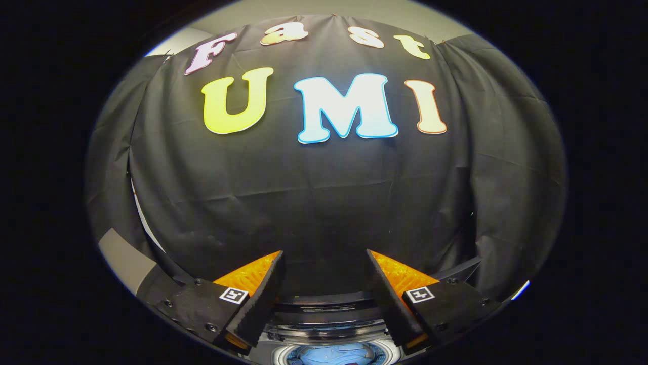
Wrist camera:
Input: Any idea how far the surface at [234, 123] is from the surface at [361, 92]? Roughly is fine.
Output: Just about 0.49 m.
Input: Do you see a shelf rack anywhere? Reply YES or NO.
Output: NO
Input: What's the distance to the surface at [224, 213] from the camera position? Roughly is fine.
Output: 0.58 m, roughly.
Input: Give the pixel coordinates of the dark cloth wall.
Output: [324, 192]
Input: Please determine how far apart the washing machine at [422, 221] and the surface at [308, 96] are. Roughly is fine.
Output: I don't see the washing machine anywhere in the frame.
